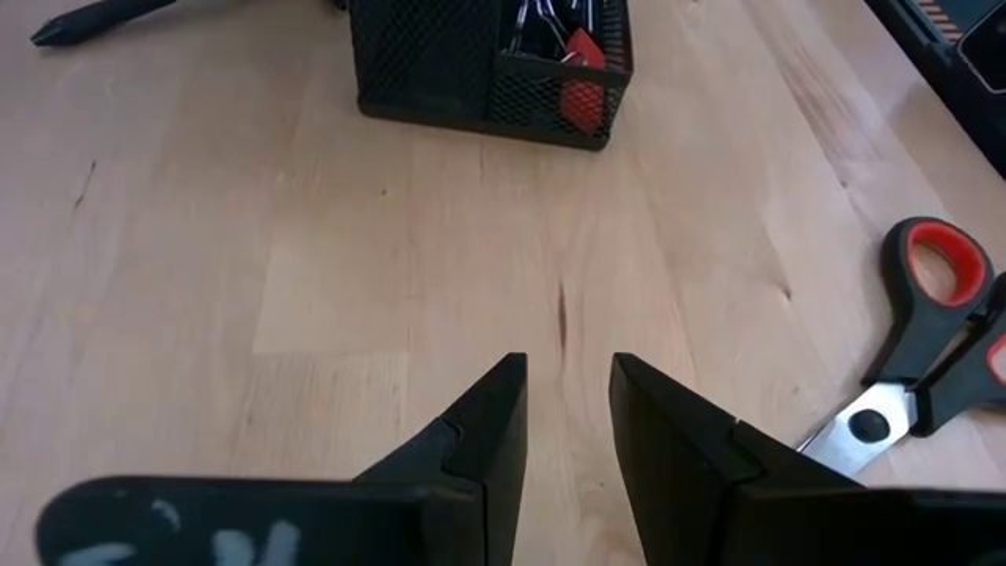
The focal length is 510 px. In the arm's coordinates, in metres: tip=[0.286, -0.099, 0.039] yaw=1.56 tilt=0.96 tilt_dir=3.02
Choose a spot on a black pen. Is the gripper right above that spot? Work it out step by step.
Black pen: at (71, 29)
Where the gripper would land: (520, 438)
Gap right in the picture ≈ -0.187 m
Gap up in the picture ≈ 0.160 m
Picture right, in the arm's axes = (cos(yaw), sin(yaw)) = (cos(1.56), sin(1.56)) = (0.011, 1.000)
Picture up, in the arm's axes = (-sin(yaw), cos(yaw)) = (-1.000, 0.011)
Move = gap right × picture right + gap up × picture up = -0.187 × (0.011, 1.000) + 0.160 × (-1.000, 0.011) = (-0.162, -0.185) m
Goal = tip + move = (0.286, -0.099) + (-0.162, -0.185) = (0.124, -0.284) m
Length of the move = √((-0.162)² + (-0.185)²) = 0.246 m
Lined up (within 0.02 m)? 0.246 ≥ 0.02, so no
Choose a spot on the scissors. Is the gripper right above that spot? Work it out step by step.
Scissors: at (914, 398)
Where the gripper would land: (520, 438)
Gap right in the picture ≈ 0.128 m
Gap up in the picture ≈ 0.016 m
Picture right, in the arm's axes = (cos(yaw), sin(yaw)) = (cos(1.56), sin(1.56)) = (0.011, 1.000)
Picture up, in the arm's axes = (-sin(yaw), cos(yaw)) = (-1.000, 0.011)
Move = gap right × picture right + gap up × picture up = 0.128 × (0.011, 1.000) + 0.016 × (-1.000, 0.011) = (-0.015, 0.128) m
Goal = tip + move = (0.286, -0.099) + (-0.015, 0.128) = (0.271, 0.029) m
Length of the move = √((-0.015)² + 0.128²) = 0.129 m
Lined up (within 0.02 m)? 0.129 ≥ 0.02, so no
